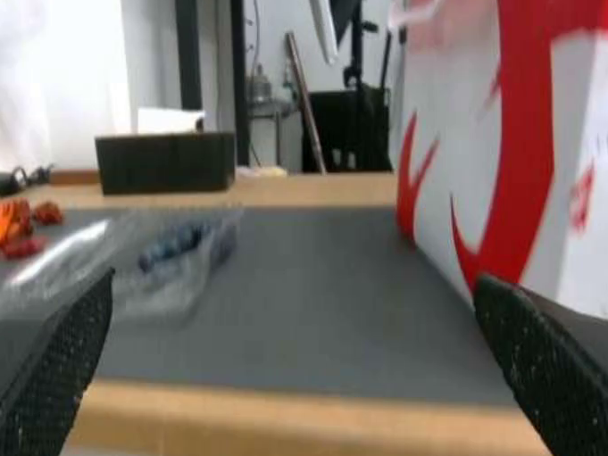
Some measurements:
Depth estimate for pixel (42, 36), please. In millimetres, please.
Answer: 847 millimetres.
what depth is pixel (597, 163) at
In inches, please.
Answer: 8.0 inches.
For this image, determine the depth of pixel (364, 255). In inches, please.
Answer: 16.9 inches.
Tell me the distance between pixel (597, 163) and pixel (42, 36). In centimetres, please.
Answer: 96.6 centimetres.
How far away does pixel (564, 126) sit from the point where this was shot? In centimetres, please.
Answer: 21.5 centimetres.
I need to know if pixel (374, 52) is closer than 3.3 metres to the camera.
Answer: Yes.
